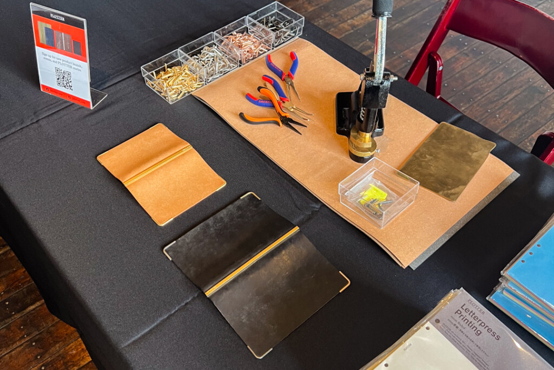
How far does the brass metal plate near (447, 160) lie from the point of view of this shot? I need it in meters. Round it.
1.24 m
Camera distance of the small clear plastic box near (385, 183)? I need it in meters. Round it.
1.21 m
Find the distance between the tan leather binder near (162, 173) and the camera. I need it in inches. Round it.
48 in
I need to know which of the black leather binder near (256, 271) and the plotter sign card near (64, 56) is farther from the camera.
the plotter sign card
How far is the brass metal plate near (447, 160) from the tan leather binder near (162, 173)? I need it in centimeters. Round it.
49 cm
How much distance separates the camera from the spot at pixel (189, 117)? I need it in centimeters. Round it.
133 cm
